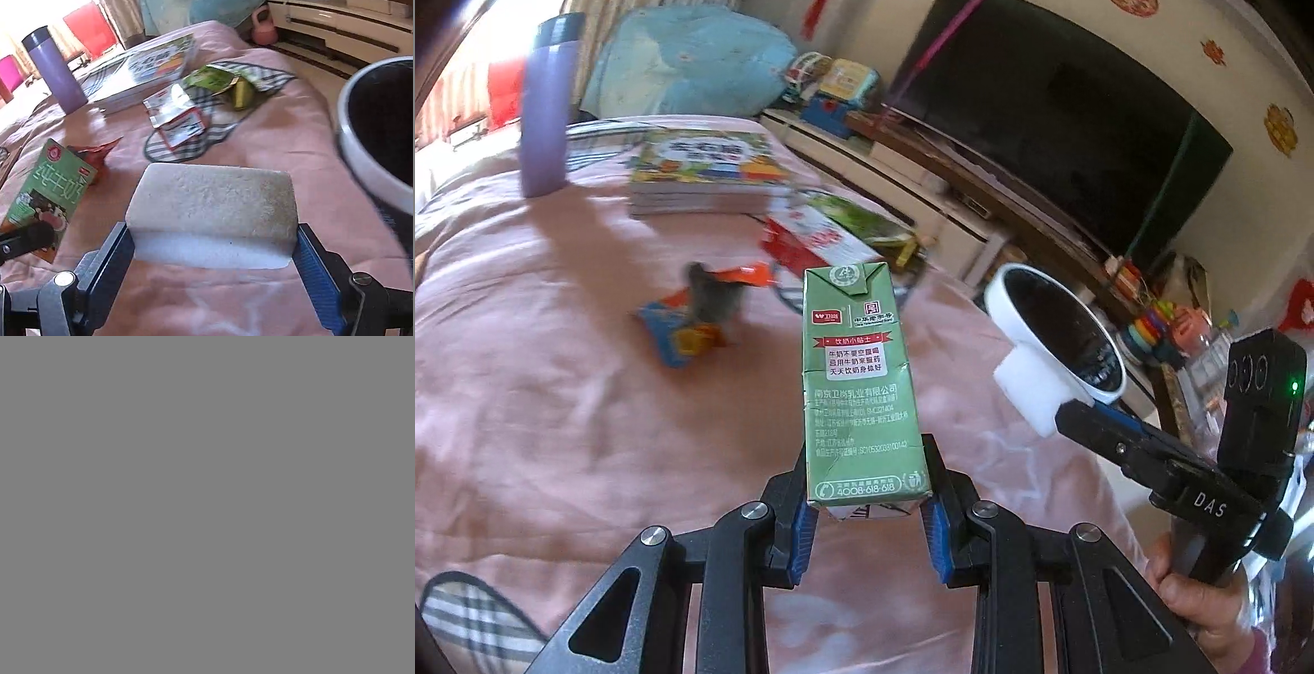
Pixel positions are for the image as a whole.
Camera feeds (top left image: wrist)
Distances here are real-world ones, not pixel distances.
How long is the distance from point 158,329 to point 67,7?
3.42 meters

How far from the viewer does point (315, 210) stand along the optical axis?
162 millimetres

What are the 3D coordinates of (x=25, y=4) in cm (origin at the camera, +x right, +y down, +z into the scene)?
(-215.7, -188.2, 210.0)

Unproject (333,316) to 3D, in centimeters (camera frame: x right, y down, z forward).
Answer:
(3.8, 4.6, 6.5)

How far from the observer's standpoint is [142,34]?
2.05 metres

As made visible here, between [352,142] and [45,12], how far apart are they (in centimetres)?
346.9

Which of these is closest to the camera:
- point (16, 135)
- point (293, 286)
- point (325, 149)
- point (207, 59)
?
point (293, 286)

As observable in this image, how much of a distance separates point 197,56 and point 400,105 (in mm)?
319

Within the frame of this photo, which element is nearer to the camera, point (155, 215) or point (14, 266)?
point (155, 215)

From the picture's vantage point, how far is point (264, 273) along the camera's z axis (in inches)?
5.87

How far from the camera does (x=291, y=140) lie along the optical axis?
8.27 inches

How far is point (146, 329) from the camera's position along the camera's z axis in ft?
0.48

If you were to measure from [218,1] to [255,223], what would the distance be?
1547 millimetres

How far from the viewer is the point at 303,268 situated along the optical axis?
9.6 cm

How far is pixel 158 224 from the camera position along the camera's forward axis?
10.8 cm

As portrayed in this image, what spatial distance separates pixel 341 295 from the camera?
6.5 cm

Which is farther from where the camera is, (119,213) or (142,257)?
(119,213)
